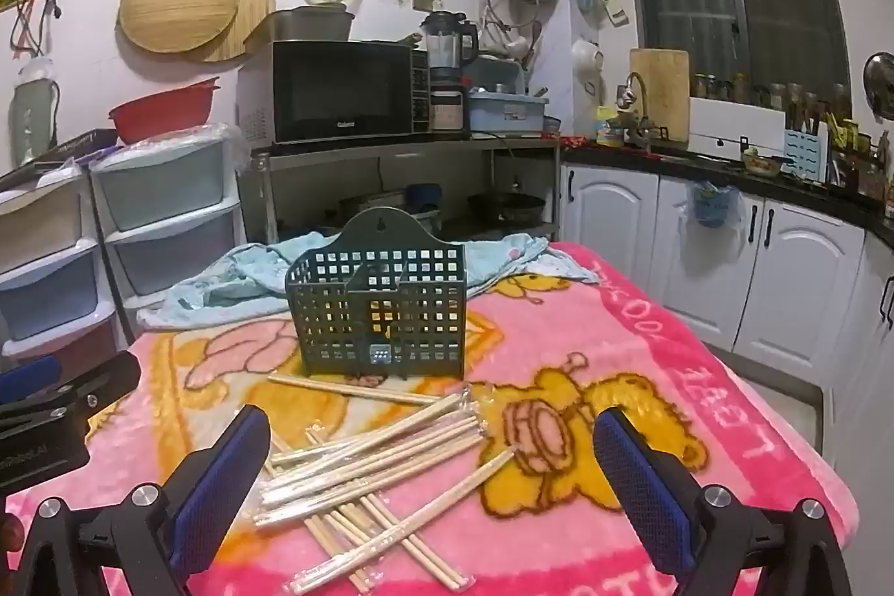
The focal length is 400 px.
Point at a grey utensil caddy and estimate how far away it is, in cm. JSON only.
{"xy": [376, 301], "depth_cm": 38.6}
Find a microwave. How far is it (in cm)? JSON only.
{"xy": [301, 90], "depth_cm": 80.0}
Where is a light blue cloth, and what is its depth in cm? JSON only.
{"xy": [243, 286], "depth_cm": 58.4}
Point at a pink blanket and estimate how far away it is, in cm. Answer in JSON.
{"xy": [566, 593], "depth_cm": 18.1}
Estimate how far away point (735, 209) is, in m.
1.02
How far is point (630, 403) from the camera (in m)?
0.34
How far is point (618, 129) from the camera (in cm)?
169.3
